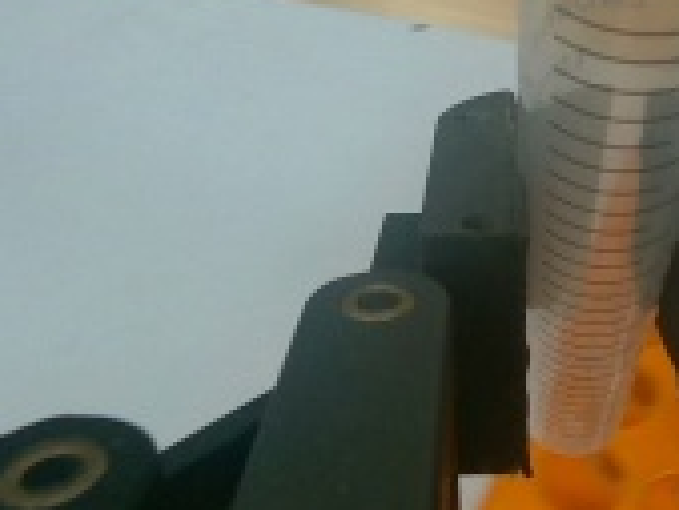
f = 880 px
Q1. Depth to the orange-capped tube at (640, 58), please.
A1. That's 2.4 inches.

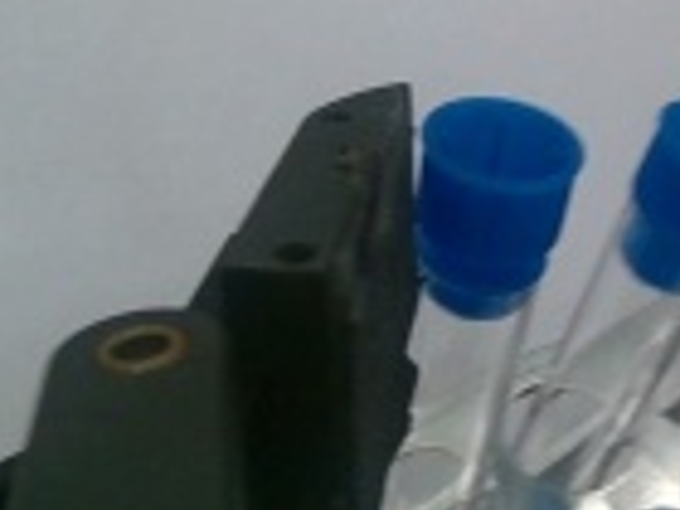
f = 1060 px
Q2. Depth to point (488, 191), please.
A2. That's 3.6 inches.

